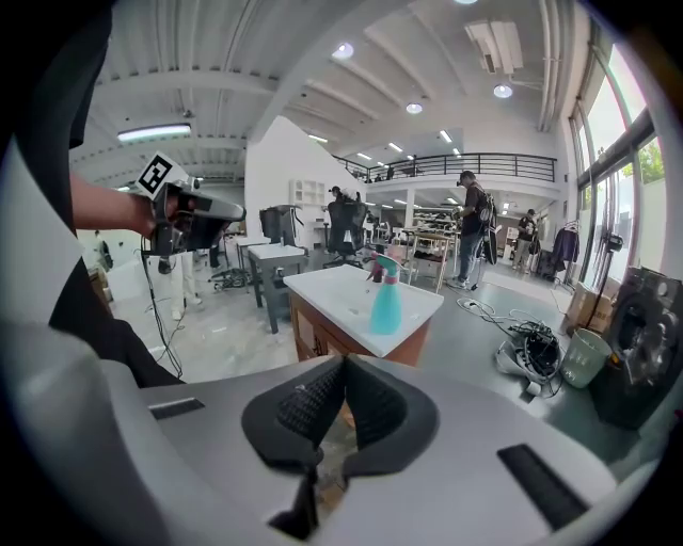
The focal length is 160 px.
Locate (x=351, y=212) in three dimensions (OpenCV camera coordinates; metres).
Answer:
(0.100, -0.818, 2.067)

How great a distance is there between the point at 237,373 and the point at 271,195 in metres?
3.77

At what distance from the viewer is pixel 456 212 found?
1812 millimetres

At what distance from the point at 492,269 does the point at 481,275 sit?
44.38 inches

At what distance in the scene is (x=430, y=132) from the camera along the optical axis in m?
4.77

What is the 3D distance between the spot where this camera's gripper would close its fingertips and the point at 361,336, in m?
0.33

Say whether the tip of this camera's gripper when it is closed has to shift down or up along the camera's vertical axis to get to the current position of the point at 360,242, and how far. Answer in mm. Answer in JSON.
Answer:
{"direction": "up", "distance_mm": 513}

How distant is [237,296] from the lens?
7.409 feet

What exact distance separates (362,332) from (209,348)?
66.14 inches

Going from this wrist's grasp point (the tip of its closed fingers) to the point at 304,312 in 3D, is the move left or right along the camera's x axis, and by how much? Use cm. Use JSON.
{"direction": "left", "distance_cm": 17.7}

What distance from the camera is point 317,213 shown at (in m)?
4.59

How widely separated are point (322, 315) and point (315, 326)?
0.12 metres

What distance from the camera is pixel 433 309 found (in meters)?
0.55

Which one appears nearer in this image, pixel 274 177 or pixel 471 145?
pixel 274 177

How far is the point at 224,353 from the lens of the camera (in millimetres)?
1205

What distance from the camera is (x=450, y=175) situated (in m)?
4.58

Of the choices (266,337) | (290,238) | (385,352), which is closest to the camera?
(385,352)

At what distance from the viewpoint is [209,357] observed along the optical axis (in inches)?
44.33

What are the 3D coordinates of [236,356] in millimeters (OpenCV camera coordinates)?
(-956, 733, 1194)

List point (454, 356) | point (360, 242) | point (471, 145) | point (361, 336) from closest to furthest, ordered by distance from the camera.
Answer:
point (361, 336), point (454, 356), point (360, 242), point (471, 145)

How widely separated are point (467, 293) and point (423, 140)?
6801mm

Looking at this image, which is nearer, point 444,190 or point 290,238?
point 290,238

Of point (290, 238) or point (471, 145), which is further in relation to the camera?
point (471, 145)

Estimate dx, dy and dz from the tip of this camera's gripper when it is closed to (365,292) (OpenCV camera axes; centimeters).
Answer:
(9.6, 2.4, 56.4)

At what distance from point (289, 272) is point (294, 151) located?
3.69 metres

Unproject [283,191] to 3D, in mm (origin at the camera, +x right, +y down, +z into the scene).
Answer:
(-1545, -2114, 3723)

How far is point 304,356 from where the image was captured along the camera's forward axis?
36.01 inches
